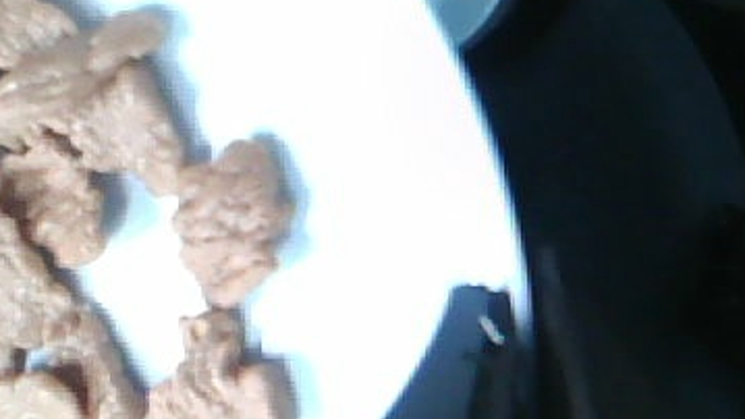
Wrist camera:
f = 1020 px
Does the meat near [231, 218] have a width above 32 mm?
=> No.
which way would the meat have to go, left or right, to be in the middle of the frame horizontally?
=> right
